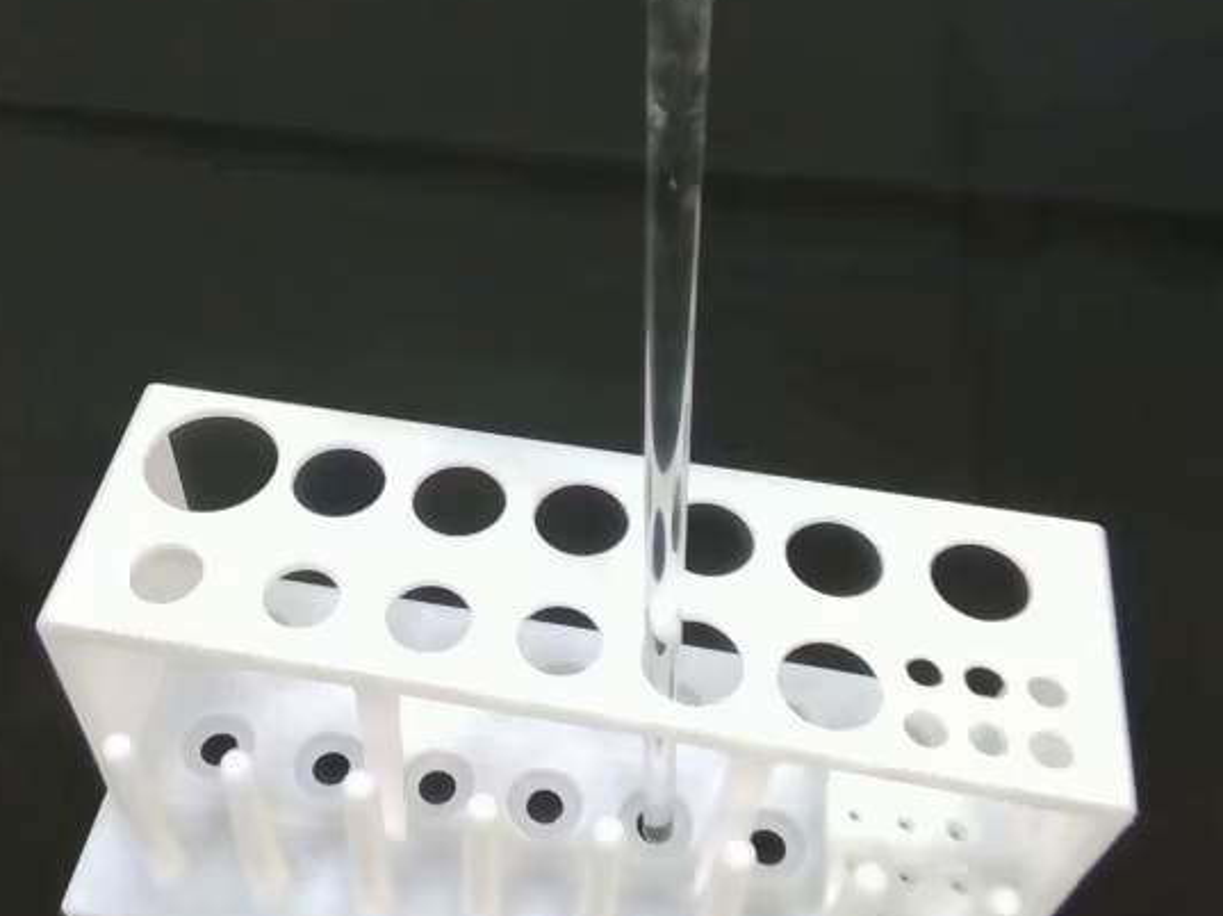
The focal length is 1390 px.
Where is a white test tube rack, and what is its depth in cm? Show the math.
Pixel: (907, 759)
Edge pixels: (49, 650), (1133, 811)
Size in the image = √((1133 - 49)² + (811 - 650)²) = 1096 px
Actual size ≈ 22.6 cm
Distance from the camera = focal length × actual size / size in the image = 1390 × 22.6 / 1096 = 28.7 cm
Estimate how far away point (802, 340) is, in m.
0.477
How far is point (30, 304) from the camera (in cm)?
48.1
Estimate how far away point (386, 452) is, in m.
0.329
